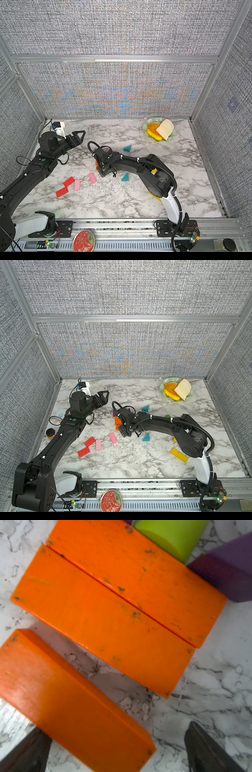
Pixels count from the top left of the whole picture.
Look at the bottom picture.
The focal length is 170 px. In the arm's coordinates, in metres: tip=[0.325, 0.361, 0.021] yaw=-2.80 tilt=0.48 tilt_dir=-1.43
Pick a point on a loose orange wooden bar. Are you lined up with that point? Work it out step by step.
Loose orange wooden bar: pixel (66, 699)
Spot straight below the gripper: (122, 736)
Offset right in the image ≈ -0.028 m
Offset up in the image ≈ 0.023 m
Image right, in the arm's axes = (cos(yaw), sin(yaw)) = (cos(-2.80), sin(-2.80)) = (-0.942, -0.335)
Image up, in the arm's axes = (-sin(yaw), cos(yaw)) = (0.335, -0.942)
Move = offset right × image right + offset up × image up = -0.028 × (-0.942, -0.335) + 0.023 × (0.335, -0.942) = (0.034, -0.012) m
Goal = tip + move = (0.325, 0.361) + (0.034, -0.012) = (0.359, 0.349) m
Length of the move = √(0.034² + (-0.012)²) = 0.036 m
Lined up (within 0.02 m)? 0.036 ≥ 0.02, so no
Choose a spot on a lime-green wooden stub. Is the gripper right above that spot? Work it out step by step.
Lime-green wooden stub: pixel (173, 520)
Spot straight below the gripper: (122, 736)
Offset right in the image ≈ 0.021 m
Offset up in the image ≈ 0.102 m
Image right, in the arm's axes = (cos(yaw), sin(yaw)) = (cos(-2.80), sin(-2.80)) = (-0.942, -0.335)
Image up, in the arm's axes = (-sin(yaw), cos(yaw)) = (0.335, -0.942)
Move = offset right × image right + offset up × image up = 0.021 × (-0.942, -0.335) + 0.102 × (0.335, -0.942) = (0.014, -0.103) m
Goal = tip + move = (0.325, 0.361) + (0.014, -0.103) = (0.339, 0.258) m
Length of the move = √(0.014² + (-0.103)²) = 0.104 m
Lined up (within 0.02 m)? 0.104 ≥ 0.02, so no
